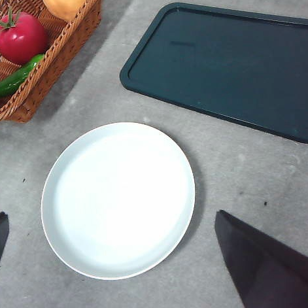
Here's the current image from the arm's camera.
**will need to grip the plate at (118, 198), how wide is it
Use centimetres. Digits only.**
18.4

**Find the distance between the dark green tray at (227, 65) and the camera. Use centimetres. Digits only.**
38.2

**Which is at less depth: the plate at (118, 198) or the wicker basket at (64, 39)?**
plate

